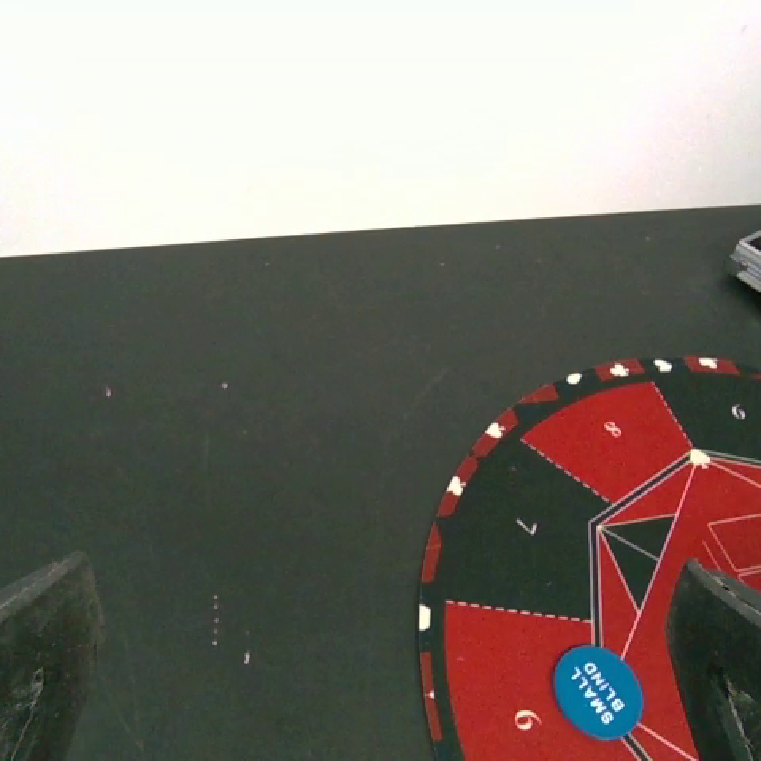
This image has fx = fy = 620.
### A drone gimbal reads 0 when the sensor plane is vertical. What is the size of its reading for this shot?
~48°

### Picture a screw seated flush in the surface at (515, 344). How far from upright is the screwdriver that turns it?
~0°

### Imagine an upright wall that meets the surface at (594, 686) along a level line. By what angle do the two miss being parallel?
~90°

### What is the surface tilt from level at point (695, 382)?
~0°

